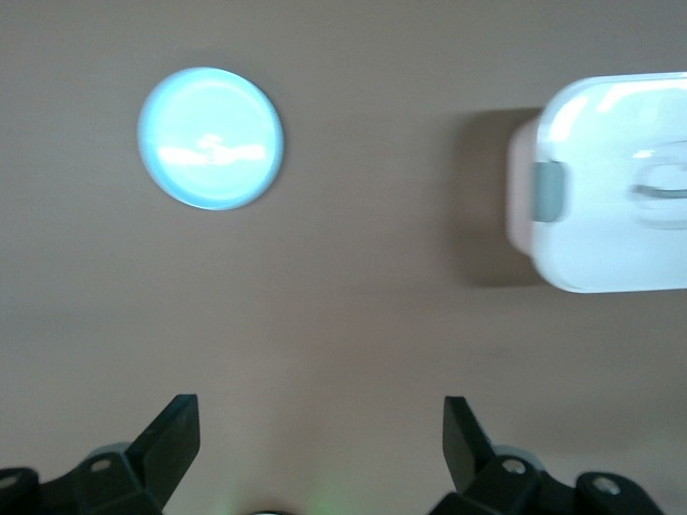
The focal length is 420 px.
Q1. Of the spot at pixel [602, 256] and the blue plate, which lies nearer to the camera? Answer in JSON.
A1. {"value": "spot at pixel [602, 256]"}

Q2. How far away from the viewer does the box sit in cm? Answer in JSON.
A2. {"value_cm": 45.4}

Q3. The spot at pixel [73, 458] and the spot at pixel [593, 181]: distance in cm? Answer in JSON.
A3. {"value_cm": 84.1}

